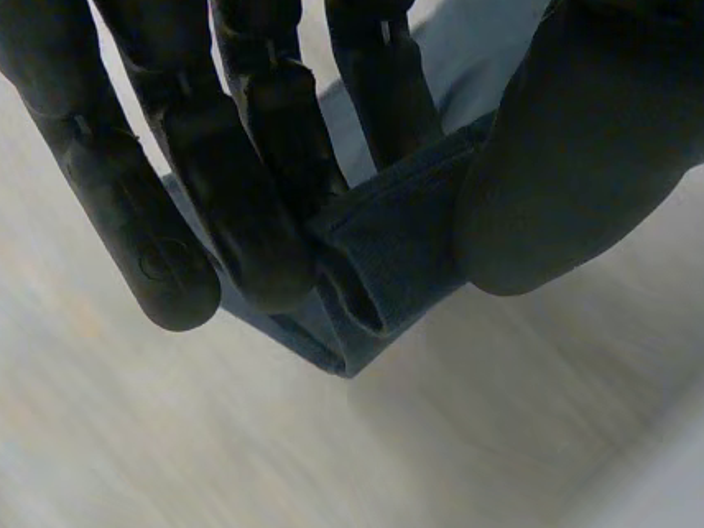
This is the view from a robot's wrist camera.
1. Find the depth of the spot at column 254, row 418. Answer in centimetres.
56.2 cm
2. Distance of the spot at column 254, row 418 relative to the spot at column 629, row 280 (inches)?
15.0 in
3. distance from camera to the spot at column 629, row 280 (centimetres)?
62.6 cm
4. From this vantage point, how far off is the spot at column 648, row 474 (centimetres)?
59.0 cm
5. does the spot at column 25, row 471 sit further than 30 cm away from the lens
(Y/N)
Y
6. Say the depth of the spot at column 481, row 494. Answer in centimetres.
57.0 cm
